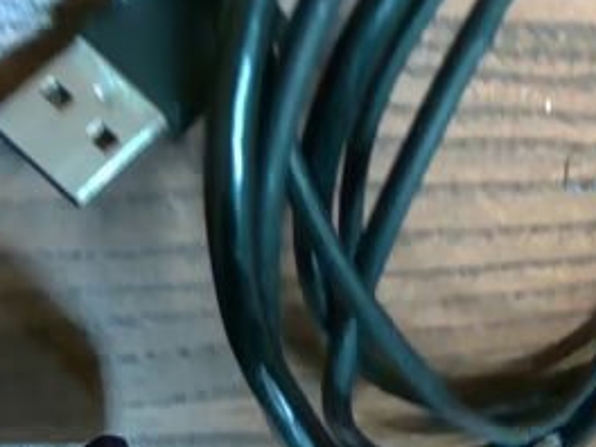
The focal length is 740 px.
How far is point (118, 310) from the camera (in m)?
0.097
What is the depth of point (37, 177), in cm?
8.6
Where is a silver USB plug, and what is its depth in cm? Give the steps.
Position in the image: (80, 120)
Opposite edges: (36, 74), (120, 168)
Size in the image = √((120 − 36)² + (168 − 74)²) = 126 px
Real size ≈ 1.2 cm
Distance from the camera = focal length × real size / size in the image = 740 × 1.2 / 126 = 7.0 cm
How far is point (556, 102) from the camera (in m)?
0.122
